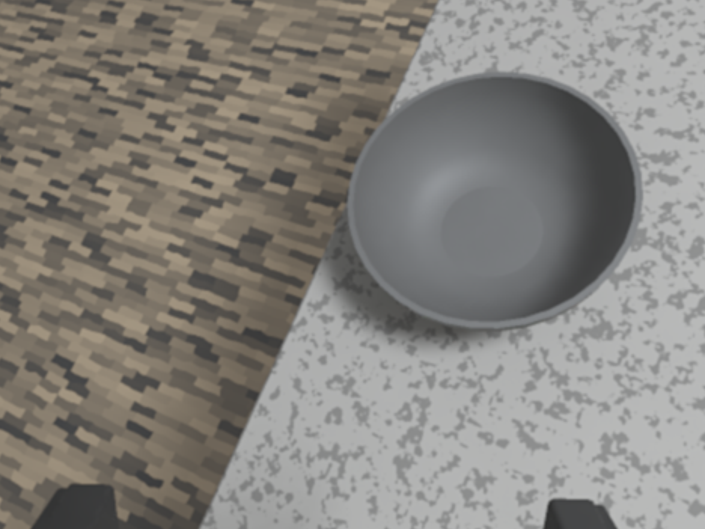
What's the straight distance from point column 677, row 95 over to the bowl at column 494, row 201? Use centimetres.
Just about 11.6 cm.
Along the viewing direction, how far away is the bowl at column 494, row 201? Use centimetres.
Depth: 36.6 cm.
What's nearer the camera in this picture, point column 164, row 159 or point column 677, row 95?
I'd say point column 677, row 95.
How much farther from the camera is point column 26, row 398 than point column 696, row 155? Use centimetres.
100.7 cm behind.
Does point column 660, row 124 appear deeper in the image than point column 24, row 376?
no
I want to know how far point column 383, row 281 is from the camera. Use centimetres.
About 31.3 cm from the camera.
